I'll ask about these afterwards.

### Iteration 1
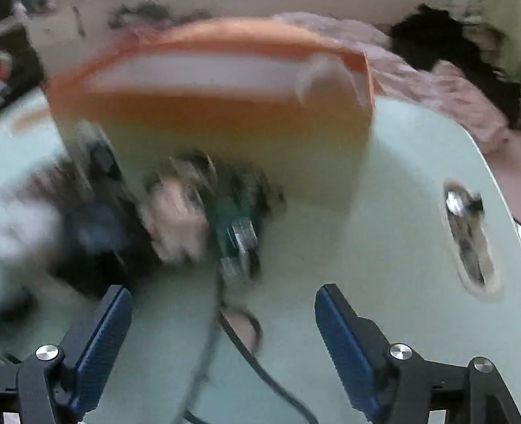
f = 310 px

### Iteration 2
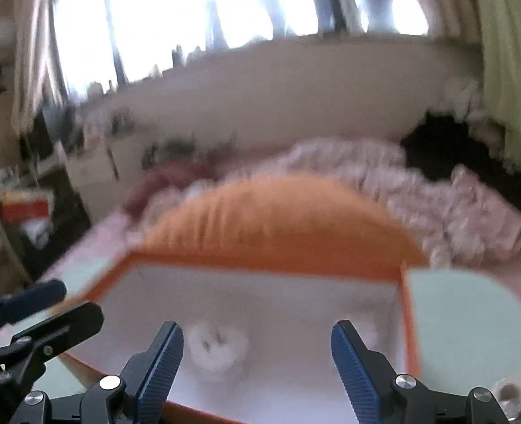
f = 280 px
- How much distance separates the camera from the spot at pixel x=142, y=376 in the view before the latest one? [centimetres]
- Approx. 11.3 centimeters
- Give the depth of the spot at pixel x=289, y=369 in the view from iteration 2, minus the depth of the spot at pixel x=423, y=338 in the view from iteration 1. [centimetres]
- 3.1 centimeters
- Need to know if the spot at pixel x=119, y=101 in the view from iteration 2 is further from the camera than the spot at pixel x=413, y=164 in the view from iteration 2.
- Yes
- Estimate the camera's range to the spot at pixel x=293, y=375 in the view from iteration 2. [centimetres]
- Approx. 15.5 centimeters
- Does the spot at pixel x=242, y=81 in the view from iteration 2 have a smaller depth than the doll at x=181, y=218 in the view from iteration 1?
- No
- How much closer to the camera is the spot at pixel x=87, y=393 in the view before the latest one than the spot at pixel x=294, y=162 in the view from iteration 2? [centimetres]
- 84.1 centimeters
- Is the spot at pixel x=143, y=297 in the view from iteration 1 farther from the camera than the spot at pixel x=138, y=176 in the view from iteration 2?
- No
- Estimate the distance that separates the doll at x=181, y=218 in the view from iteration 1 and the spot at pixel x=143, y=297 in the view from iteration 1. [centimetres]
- Approx. 4.5 centimeters
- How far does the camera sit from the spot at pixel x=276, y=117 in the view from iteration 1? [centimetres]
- Approx. 15.4 centimeters
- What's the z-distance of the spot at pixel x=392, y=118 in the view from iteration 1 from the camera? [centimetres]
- Approx. 28.4 centimeters
